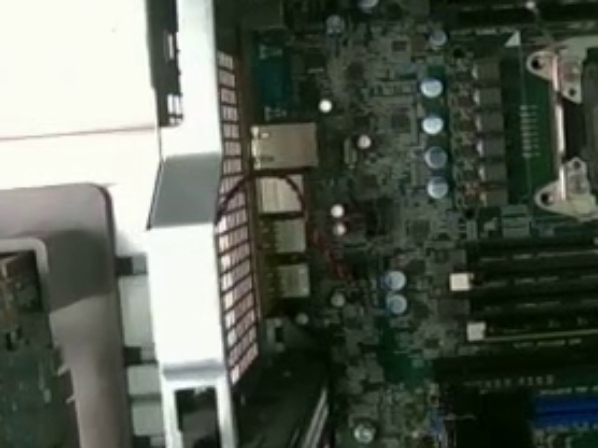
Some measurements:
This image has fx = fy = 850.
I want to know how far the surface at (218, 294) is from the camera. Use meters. 0.208 m.
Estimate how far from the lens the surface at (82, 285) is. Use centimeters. Somewhere near 37.7 cm.
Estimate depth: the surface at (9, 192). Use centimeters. Approximately 39.0 cm.
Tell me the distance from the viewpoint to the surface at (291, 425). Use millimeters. Roughly 278 mm.
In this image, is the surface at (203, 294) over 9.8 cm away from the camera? Yes
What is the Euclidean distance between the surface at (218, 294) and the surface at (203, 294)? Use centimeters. Roughly 0.4 cm.
